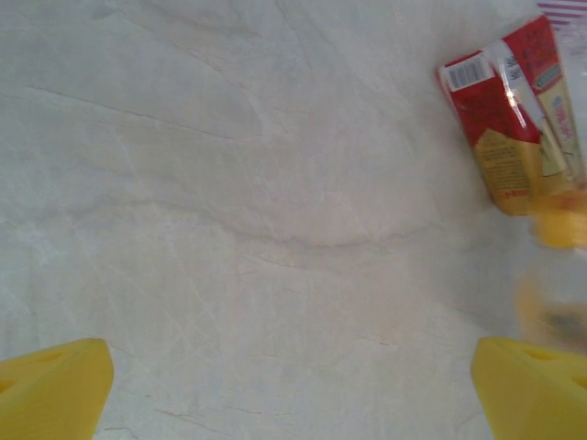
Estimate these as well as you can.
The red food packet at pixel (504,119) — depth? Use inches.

Somewhere near 10.2 inches.

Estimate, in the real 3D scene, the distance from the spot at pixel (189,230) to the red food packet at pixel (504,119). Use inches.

Somewhere around 9.2 inches.

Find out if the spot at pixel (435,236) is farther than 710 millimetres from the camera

No

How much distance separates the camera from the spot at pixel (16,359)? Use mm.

It's 76 millimetres away.

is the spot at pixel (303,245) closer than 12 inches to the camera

Yes

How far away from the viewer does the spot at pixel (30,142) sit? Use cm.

I'd estimate 16.8 centimetres.

